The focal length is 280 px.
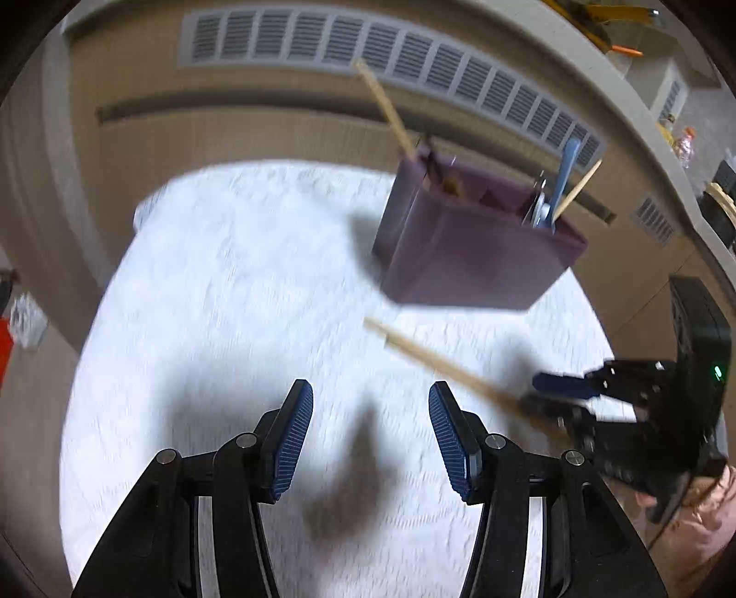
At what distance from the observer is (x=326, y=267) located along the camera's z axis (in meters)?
0.239

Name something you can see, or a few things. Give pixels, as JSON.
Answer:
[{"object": "pink sleeve", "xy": [704, 529]}]

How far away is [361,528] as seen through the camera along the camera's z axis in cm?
13.0

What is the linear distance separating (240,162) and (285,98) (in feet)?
0.317

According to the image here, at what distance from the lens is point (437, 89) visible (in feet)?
0.773

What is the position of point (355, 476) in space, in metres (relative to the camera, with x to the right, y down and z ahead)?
(-0.008, 0.099, 0.150)

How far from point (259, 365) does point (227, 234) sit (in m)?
0.134

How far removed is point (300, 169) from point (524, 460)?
0.338 meters

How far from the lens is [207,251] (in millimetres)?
215

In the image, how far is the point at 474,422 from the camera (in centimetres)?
9.0

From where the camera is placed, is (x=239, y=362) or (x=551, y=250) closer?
(x=239, y=362)

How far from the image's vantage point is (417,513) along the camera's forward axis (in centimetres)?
14.2

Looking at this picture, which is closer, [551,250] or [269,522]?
[269,522]

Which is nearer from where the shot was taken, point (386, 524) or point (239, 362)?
point (386, 524)

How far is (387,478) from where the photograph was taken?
15.3cm

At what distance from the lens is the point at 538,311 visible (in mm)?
288

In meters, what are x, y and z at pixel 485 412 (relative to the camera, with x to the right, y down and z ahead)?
(0.091, 0.079, 0.196)

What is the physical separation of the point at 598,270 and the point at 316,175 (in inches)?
25.34
